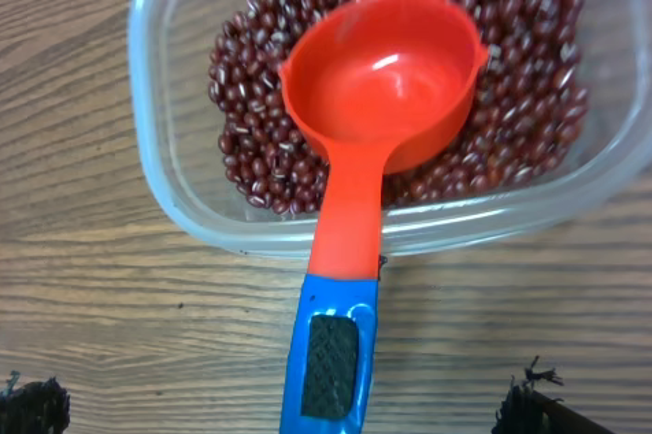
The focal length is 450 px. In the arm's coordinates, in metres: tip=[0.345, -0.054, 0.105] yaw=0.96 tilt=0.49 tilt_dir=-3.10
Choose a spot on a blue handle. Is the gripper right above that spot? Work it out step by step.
Blue handle: at (334, 299)
Going straight down, the gripper lands at: (312, 375)
Gap right in the image ≈ 0.003 m
Gap up in the image ≈ 0.019 m
Image right, in the arm's axes = (cos(yaw), sin(yaw)) = (cos(0.96), sin(0.96)) = (0.574, 0.819)
Image up, in the arm's axes = (-sin(yaw), cos(yaw)) = (-0.819, 0.574)
Move = gap right · image right + gap up · image up = 0.003 · (0.574, 0.819) + 0.019 · (-0.819, 0.574) = (-0.014, 0.013) m
Target = tip + move = (0.345, -0.054) + (-0.014, 0.013) = (0.331, -0.041) m
Length of the move = √((-0.014)² + 0.013²) = 0.019 m
Lined up (within 0.02 m)? 0.019 < 0.02, so yes
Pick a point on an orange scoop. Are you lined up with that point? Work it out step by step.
Orange scoop: at (382, 66)
Going straight down, the gripper lands at: (312, 375)
Gap right in the image ≈ 0.009 m
Gap up in the image ≈ 0.100 m
Image right, in the arm's axes = (cos(yaw), sin(yaw)) = (cos(0.96), sin(0.96)) = (0.574, 0.819)
Image up, in the arm's axes = (-sin(yaw), cos(yaw)) = (-0.819, 0.574)
Move = gap right · image right + gap up · image up = 0.009 · (0.574, 0.819) + 0.100 · (-0.819, 0.574) = (-0.077, 0.065) m
Target = tip + move = (0.345, -0.054) + (-0.077, 0.065) = (0.268, 0.011) m
Length of the move = √((-0.077)² + 0.065²) = 0.101 m
Lined up (within 0.02 m)? 0.101 ≥ 0.02, so no
